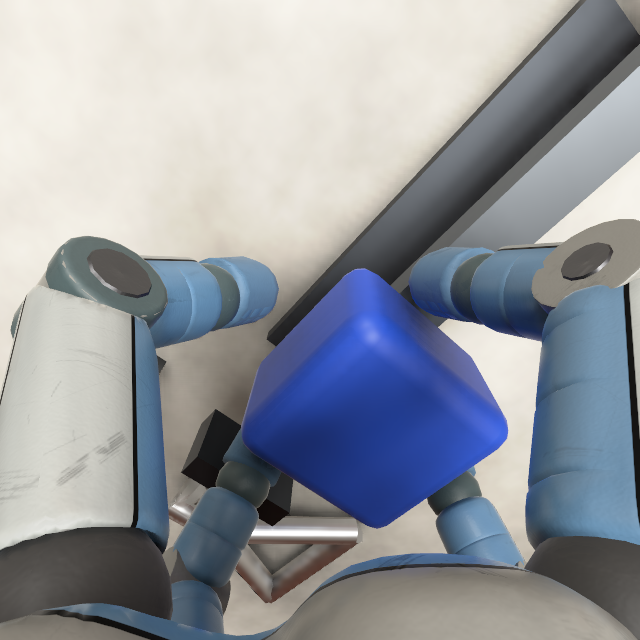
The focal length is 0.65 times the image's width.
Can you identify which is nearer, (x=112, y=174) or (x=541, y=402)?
(x=541, y=402)

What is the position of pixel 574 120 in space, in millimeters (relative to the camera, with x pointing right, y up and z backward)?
(76, 60, -126)

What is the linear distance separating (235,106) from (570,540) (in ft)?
0.591

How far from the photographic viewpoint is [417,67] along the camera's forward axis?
6.52 inches

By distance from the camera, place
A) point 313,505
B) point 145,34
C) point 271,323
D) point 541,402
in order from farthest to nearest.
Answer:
point 313,505 > point 271,323 > point 145,34 > point 541,402

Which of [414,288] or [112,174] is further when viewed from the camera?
[112,174]

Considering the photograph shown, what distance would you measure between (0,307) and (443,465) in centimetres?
22.8

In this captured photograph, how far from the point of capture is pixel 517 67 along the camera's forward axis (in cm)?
16.3

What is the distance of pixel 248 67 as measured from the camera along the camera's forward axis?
16.7cm

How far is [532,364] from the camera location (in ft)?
0.738

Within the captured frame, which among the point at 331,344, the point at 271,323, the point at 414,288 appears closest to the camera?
the point at 331,344

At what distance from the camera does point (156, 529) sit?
54 millimetres

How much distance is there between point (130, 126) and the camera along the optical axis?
0.178 meters

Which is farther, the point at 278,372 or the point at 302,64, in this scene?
the point at 302,64

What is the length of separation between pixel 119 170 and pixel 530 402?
0.787 feet

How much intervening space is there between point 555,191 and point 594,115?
2.2 centimetres

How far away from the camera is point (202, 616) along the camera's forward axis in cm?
11.1

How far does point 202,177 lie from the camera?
186mm

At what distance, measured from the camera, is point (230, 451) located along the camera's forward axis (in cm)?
15.0

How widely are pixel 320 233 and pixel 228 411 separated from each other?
0.118 meters

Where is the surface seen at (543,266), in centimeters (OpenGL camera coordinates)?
(4.4, 1.1, -8.4)

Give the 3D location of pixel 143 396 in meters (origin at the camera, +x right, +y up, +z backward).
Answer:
(-0.027, -0.012, -0.065)

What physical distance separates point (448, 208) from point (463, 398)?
9.8cm
